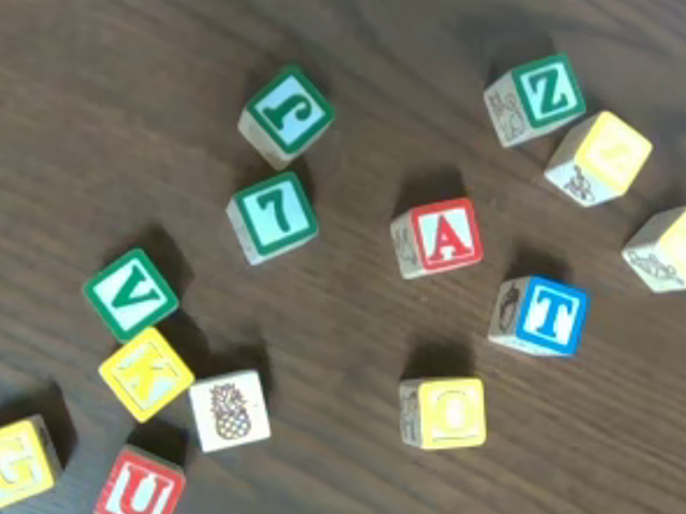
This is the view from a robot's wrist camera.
Quick one: is the yellow-faced cube @ [145, 370] under 5 centimetres wide? -> yes
what is distance between the yellow cube @ [10, 452] and the yellow-faced cube @ [145, 370]
Tell me briefly. -> 6.5 centimetres
